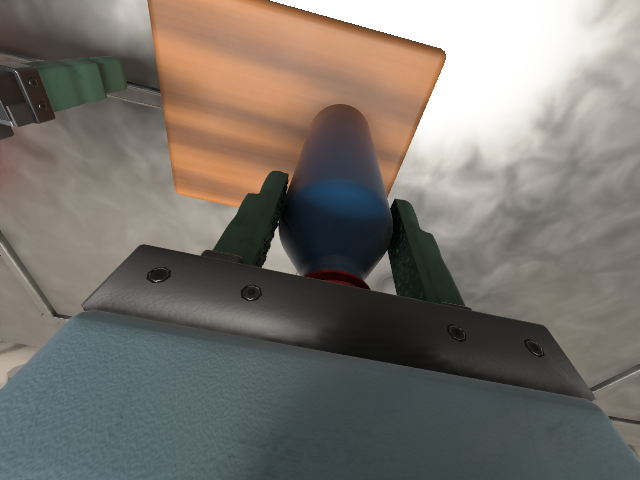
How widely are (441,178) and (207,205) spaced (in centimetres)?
30.0

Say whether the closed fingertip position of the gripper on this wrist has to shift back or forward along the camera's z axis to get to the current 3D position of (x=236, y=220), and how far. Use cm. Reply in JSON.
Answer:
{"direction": "back", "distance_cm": 5.1}

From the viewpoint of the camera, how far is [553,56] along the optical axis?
0.763ft

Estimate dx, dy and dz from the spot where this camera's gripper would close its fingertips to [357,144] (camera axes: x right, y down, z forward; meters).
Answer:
(0.013, -0.036, 0.010)

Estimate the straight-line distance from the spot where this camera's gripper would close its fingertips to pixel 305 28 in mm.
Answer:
161

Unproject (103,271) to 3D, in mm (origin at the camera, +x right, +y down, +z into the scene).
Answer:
(-374, 54, 451)

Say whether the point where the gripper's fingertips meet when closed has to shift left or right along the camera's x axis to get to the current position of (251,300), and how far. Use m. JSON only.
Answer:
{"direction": "left", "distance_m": 0.026}

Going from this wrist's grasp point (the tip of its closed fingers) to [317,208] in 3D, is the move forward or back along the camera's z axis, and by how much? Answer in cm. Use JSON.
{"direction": "back", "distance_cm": 3.7}

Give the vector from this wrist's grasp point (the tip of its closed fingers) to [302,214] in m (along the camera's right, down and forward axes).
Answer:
(-0.018, 0.011, -0.035)

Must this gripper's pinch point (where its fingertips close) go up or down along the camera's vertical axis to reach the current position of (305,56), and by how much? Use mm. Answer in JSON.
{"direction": "up", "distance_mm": 133}

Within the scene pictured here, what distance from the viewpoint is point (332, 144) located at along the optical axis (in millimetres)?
155

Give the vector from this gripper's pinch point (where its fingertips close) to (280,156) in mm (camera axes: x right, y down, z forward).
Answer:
(-52, -66, 126)

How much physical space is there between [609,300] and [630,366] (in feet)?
0.815

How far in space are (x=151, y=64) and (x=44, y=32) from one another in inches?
3.86

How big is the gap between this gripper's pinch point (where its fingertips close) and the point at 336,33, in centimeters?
15.6

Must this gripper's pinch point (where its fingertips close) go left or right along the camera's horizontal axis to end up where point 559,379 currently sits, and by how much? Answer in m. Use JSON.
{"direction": "right", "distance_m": 0.044}

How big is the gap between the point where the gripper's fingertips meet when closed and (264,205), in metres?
0.053

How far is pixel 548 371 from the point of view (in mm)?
61

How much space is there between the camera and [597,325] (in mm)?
451

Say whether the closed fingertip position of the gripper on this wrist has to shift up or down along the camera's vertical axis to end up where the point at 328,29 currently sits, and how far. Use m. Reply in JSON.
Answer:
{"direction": "up", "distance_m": 0.146}
